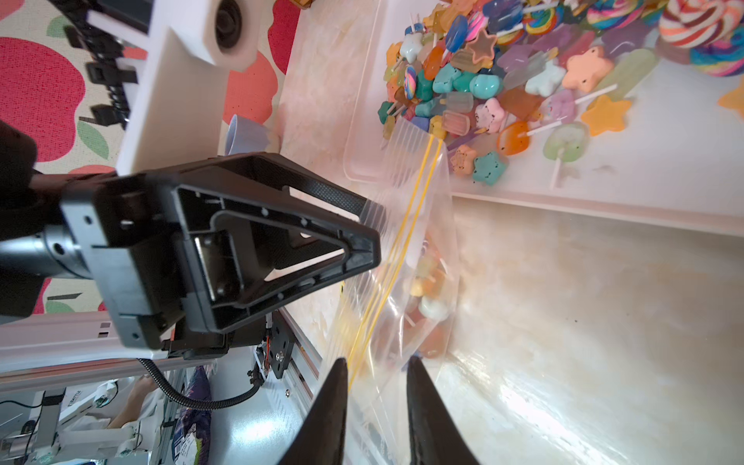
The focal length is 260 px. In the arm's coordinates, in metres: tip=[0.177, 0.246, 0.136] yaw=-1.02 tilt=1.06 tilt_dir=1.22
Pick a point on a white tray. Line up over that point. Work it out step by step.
White tray: at (657, 173)
Going straight down, the gripper lands at: (513, 345)
Gap right in the picture ≈ 0.086 m
Gap up in the picture ≈ 0.086 m
Picture right, in the arm's axes = (cos(yaw), sin(yaw)) = (cos(-1.02), sin(-1.02)) = (0.523, -0.852)
Picture up, in the arm's axes = (-sin(yaw), cos(yaw)) = (0.852, 0.523)
Move = gap right · picture right + gap up · picture up = 0.086 · (0.523, -0.852) + 0.086 · (0.852, 0.523) = (0.118, -0.028) m
Target = tip + move = (0.177, 0.246) + (0.118, -0.028) = (0.295, 0.218) m
Distance to move = √(0.118² + (-0.028)²) = 0.121 m
Already lined up (within 0.02 m)? 0.121 ≥ 0.02, so no
